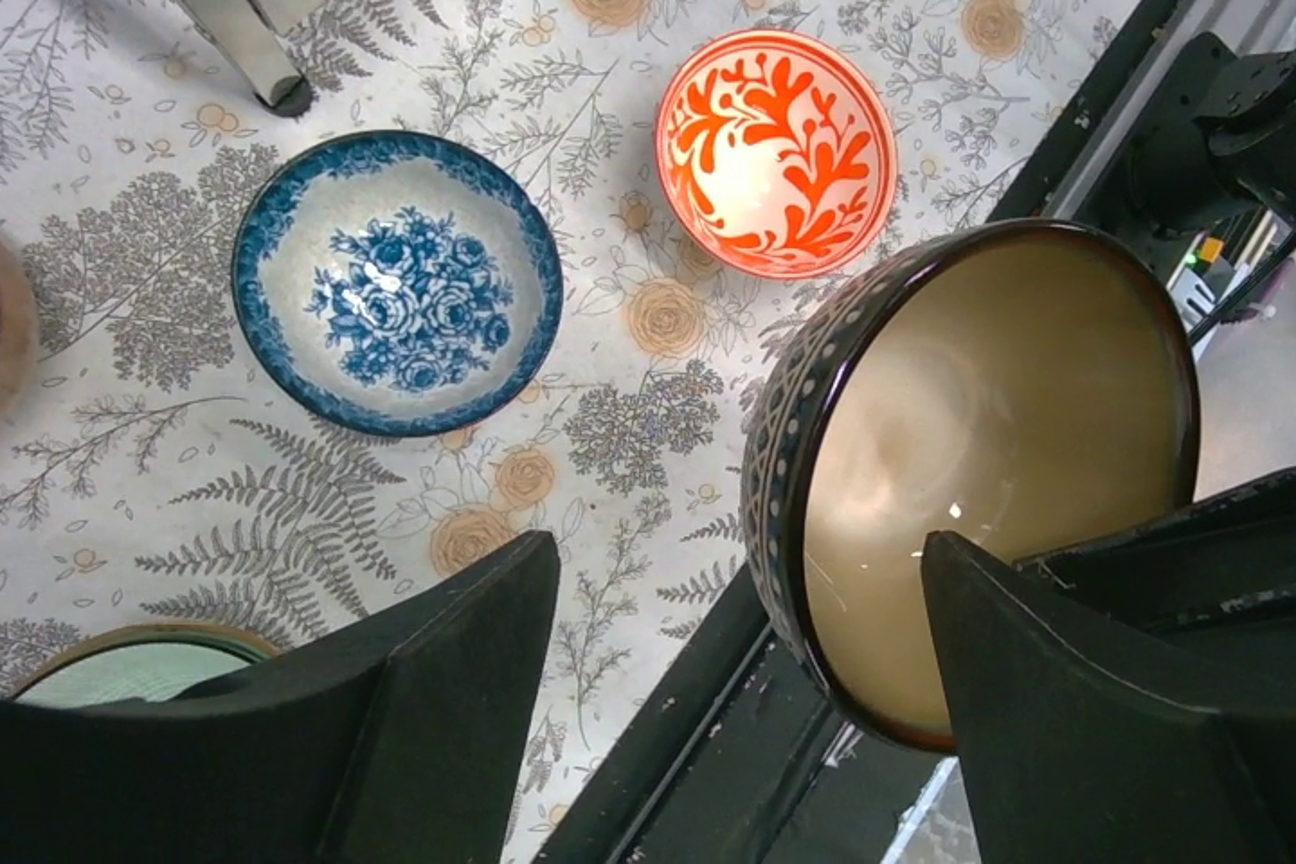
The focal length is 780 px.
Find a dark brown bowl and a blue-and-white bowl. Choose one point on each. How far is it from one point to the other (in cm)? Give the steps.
Dark brown bowl: pixel (998, 450), depth ≈ 20.1 cm
Blue-and-white bowl: pixel (398, 279), depth ≈ 34.1 cm
Difference in the image plane ≈ 23.3 cm
Depth difference = 34.1 - 20.1 = 14.0 cm
Distance = √(difference in the image plane² + depth difference²) = √(23.3² + 14.0²) = 27.2 cm
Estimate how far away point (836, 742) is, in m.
0.411
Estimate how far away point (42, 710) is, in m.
0.043
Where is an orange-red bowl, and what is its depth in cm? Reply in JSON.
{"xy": [778, 150], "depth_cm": 39.6}
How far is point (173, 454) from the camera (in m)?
0.340
